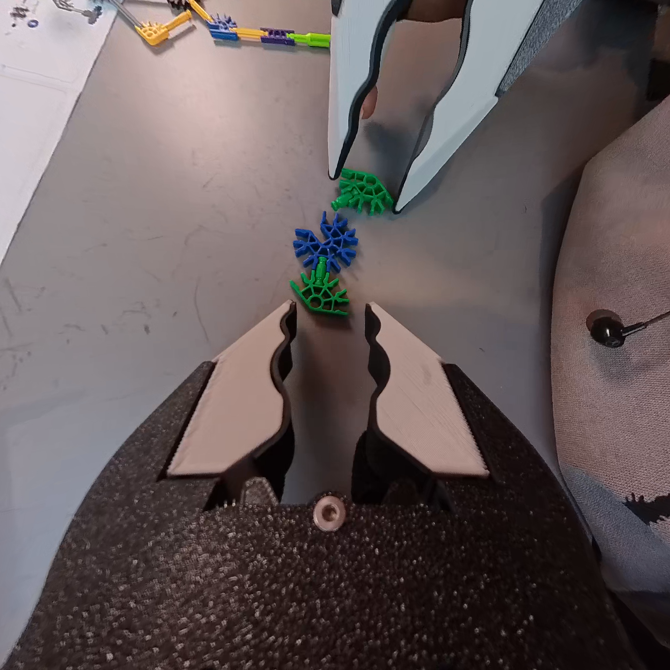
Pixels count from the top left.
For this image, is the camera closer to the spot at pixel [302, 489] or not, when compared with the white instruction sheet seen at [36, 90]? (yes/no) Yes
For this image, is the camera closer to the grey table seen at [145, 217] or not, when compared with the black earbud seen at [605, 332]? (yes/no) No
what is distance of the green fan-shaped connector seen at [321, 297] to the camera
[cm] It's roughly 15.7 centimetres from the lens.
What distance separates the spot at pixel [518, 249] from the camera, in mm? 178 millimetres from the camera.
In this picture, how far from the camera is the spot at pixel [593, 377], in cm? Approximately 13.8 centimetres.
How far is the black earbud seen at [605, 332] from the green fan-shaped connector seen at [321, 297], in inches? I'd say 5.3 inches.
